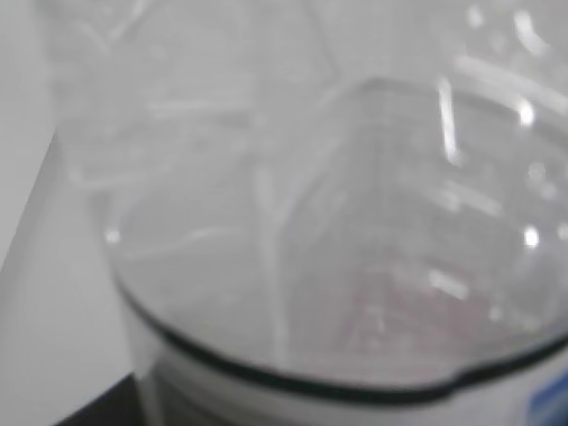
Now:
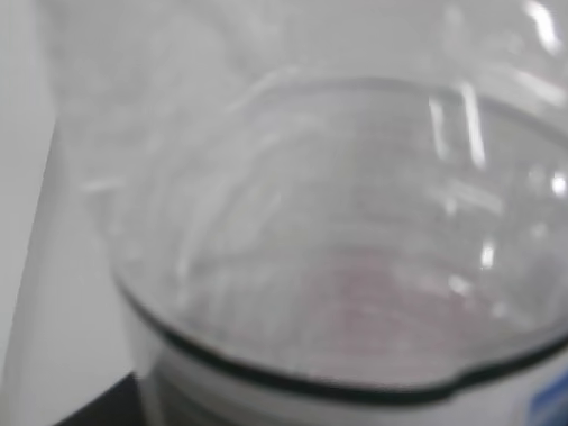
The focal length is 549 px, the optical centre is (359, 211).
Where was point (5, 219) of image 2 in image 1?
[11, 166]
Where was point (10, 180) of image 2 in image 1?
[23, 127]
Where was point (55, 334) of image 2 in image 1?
[44, 289]
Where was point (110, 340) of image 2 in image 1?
[99, 303]
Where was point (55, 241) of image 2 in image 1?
[57, 195]
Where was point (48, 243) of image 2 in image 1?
[50, 196]
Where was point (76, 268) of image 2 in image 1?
[75, 226]
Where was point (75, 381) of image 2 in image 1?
[58, 339]
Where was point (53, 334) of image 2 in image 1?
[41, 289]
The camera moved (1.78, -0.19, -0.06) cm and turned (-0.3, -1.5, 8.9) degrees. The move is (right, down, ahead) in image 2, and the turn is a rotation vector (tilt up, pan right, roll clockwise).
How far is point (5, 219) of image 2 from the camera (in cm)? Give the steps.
In image 1: (11, 166)
Lens distortion: small
Without the rotation = (11, 166) rotated by (0.3, 1.5, -8.9) degrees = (28, 216)
Shift in x = 28 - 5 = 23 px
Pixels from centre = 28 - 359 = -331 px
Depth = (focal length × move right - pixels from centre × move ahead) / shift = (549 × 1.78 - (-331) × (-0.06)) / 23 = (977.22 - 19.86) / 23 = 957.36 / 23 = 41.6 cm
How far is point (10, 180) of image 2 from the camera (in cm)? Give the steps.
In image 1: (23, 127)
Lens distortion: small
Without the rotation = (23, 127) rotated by (0.3, 1.5, -8.9) degrees = (33, 177)
Shift in x = 33 - 10 = 23 px
Pixels from centre = 33 - 359 = -326 px
Depth = (focal length × move right - pixels from centre × move ahead) / shift = (549 × 1.78 - (-326) × (-0.06)) / 23 = (977.22 - 19.56) / 23 = 957.66 / 23 = 41.6 cm
